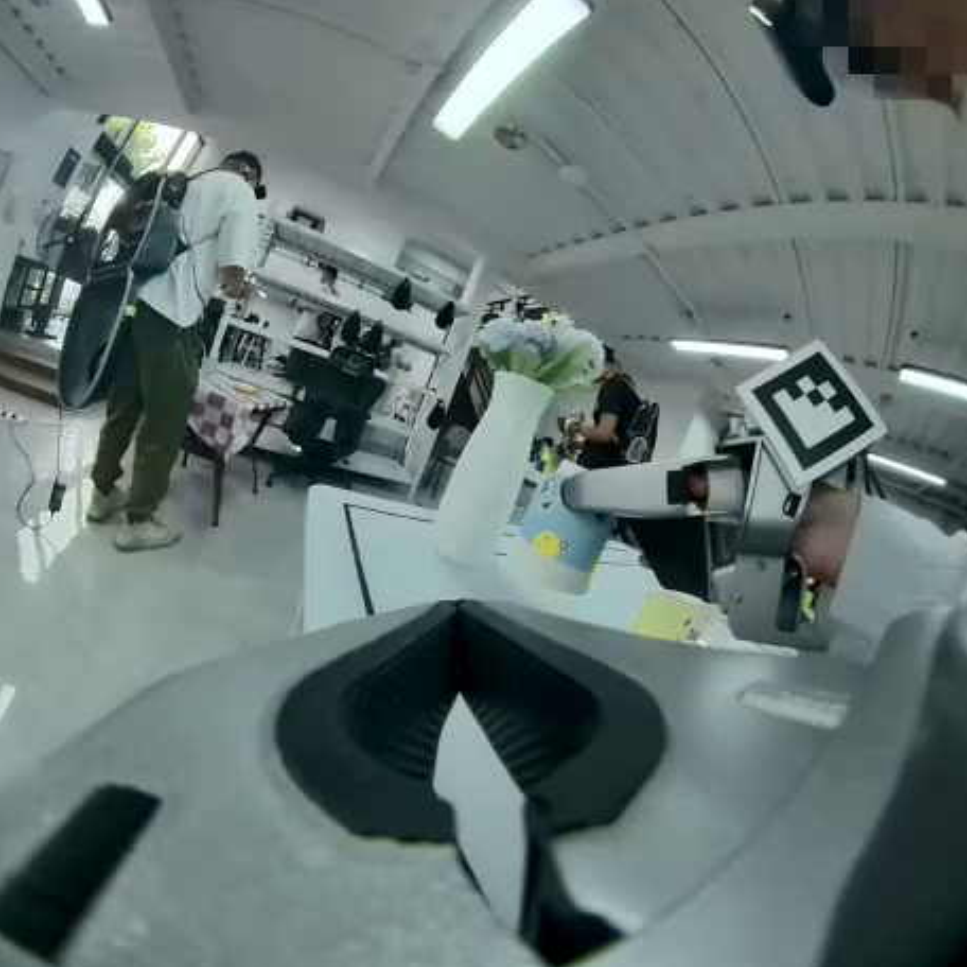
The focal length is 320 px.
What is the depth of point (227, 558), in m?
1.23
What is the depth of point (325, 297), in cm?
233.8
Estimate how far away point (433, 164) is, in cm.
228.6
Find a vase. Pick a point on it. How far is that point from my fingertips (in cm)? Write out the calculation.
Where the fingertips would meet: pixel (472, 593), depth ≈ 11.0 cm
Vase: pixel (478, 501), depth ≈ 37.3 cm
Forward = object depth - fingertip depth = 37.3 - 11.0 = 26.3 cm
Right of the fingertips ≈ 2.5 cm
Down from the fingertips ≈ 1.2 cm
Distance = √(forward² + right² + down²) = √(26.3² + 2.5² + 1.2²) = 26.4 cm
